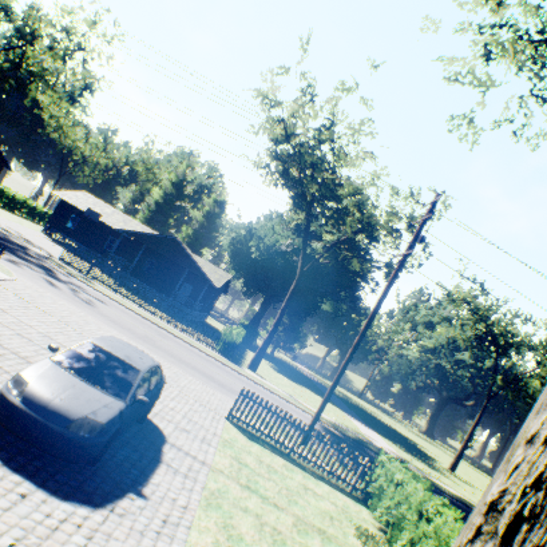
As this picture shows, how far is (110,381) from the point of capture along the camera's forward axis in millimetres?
7833

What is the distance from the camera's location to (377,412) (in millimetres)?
75364

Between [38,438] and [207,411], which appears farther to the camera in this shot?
[207,411]

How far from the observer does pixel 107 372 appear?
7990 millimetres

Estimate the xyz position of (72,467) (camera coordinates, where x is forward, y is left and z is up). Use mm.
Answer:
(6797, 3304, -3198)

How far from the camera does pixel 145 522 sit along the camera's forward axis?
6476mm

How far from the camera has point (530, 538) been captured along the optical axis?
1476 mm

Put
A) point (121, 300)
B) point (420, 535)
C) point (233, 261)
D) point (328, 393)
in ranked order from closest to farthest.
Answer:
point (420, 535), point (328, 393), point (121, 300), point (233, 261)

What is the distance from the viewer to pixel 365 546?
35.2 ft

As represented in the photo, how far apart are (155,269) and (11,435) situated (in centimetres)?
4197

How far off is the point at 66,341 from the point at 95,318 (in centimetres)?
574

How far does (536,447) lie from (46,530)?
5813 mm

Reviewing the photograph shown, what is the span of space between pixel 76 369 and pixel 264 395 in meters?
18.0

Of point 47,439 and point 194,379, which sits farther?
point 194,379

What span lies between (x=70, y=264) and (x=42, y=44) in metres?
21.0

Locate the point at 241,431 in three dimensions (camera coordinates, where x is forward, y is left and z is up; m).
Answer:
(14.55, 1.14, -5.48)

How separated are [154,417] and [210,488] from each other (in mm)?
2938

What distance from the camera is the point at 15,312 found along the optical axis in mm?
13169

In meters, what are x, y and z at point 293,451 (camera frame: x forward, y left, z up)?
(14.96, -0.67, -6.33)

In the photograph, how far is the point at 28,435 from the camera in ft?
20.7

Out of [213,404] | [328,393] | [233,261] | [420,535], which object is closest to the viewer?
[420,535]

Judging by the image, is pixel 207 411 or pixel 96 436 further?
pixel 207 411

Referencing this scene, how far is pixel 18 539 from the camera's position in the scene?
4774mm
